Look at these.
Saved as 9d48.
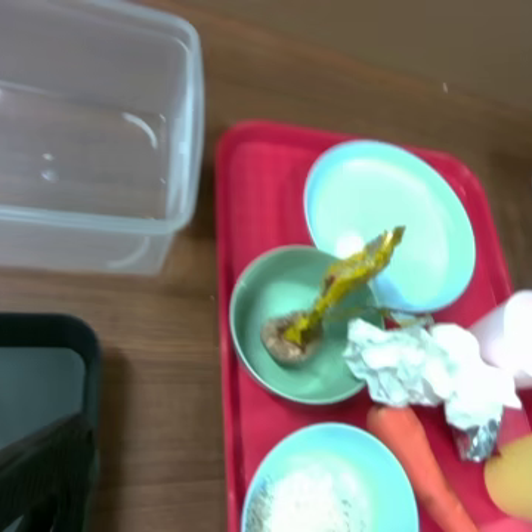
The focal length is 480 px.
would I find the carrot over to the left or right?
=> Right
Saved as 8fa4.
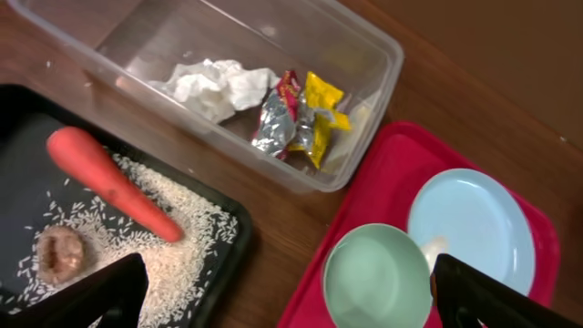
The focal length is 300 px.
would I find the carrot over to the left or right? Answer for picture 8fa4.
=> Left
